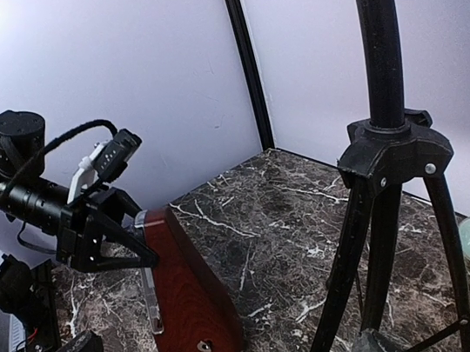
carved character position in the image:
Carved character not found.
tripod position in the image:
375,251
